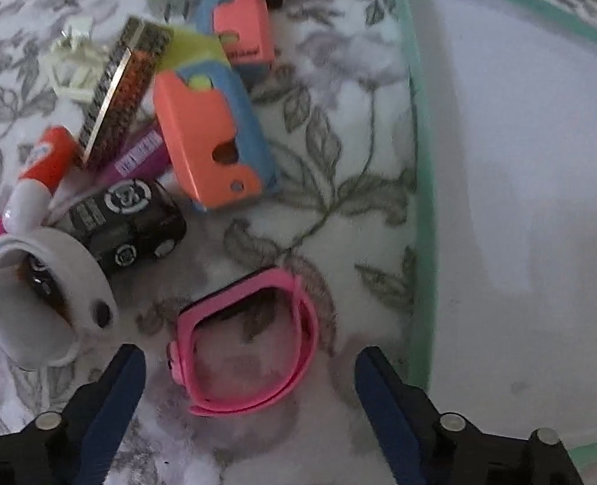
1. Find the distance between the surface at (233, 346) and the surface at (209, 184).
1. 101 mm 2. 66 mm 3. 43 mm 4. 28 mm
2. 66 mm
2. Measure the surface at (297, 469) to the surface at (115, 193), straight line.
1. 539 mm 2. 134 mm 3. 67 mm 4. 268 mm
2. 134 mm
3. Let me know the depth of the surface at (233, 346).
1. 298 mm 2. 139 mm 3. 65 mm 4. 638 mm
2. 139 mm
